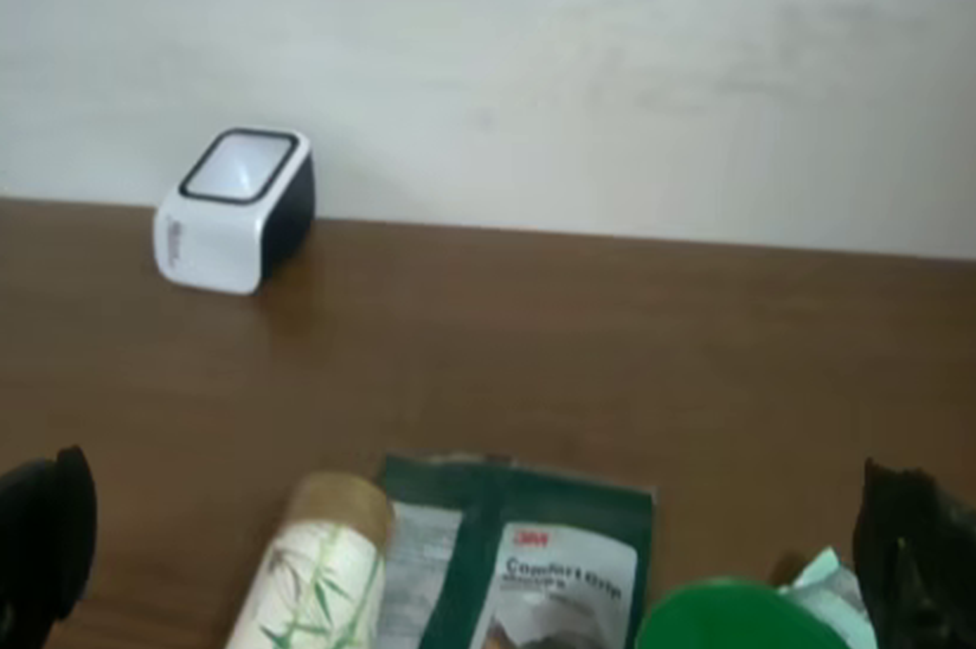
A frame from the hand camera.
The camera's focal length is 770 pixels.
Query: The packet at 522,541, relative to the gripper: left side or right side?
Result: right
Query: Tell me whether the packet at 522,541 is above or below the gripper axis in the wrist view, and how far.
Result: 20.1 cm down
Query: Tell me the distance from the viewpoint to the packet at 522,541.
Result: ~34.5 cm
